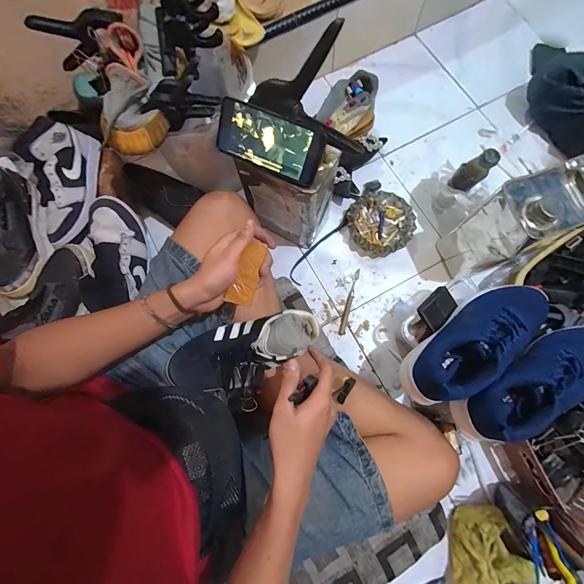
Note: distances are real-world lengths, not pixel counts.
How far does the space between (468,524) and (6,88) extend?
124.1cm

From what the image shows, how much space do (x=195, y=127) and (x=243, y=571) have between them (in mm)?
604

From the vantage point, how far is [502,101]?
2.529ft

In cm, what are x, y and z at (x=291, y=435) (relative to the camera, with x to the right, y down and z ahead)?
(0.0, 15.9, 32.5)

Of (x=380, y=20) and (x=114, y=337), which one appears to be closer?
(x=114, y=337)

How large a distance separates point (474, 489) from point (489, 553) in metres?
0.094

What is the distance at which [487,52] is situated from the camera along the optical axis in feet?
2.642

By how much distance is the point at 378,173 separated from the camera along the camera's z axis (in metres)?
0.732

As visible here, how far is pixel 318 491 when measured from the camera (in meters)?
0.431

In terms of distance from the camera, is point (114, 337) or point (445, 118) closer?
point (114, 337)

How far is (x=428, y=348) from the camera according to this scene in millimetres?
469

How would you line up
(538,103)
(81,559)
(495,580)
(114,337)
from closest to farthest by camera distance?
(81,559) < (114,337) < (495,580) < (538,103)

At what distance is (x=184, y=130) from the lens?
0.489m

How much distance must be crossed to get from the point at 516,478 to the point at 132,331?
0.732 m

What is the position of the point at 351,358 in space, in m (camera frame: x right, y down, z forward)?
(0.127, 0.141, 0.626)

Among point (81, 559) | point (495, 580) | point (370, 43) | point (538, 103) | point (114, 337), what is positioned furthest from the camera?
point (370, 43)

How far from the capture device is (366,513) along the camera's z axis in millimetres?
420

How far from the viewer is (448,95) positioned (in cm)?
77.7

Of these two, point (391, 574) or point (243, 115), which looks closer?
point (243, 115)

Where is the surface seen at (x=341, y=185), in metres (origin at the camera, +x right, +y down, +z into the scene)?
(0.115, -0.246, 0.680)

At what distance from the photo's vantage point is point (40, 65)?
2.033 ft

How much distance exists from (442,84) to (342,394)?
33.40 inches

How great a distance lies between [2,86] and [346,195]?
76.4 centimetres
